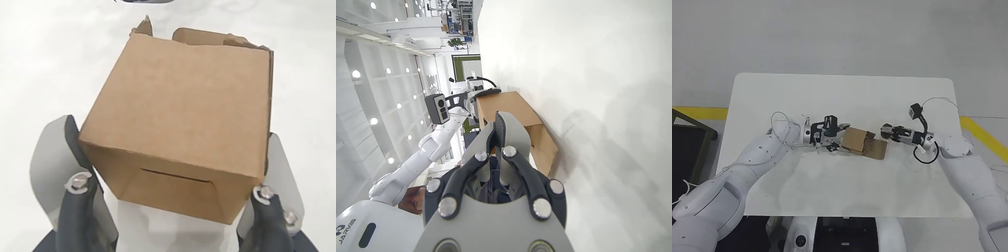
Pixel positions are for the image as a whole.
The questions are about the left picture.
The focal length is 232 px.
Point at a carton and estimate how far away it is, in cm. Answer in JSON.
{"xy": [180, 110], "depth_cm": 10.3}
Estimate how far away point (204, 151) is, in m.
0.092
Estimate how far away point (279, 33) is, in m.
0.271
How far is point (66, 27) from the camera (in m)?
0.291
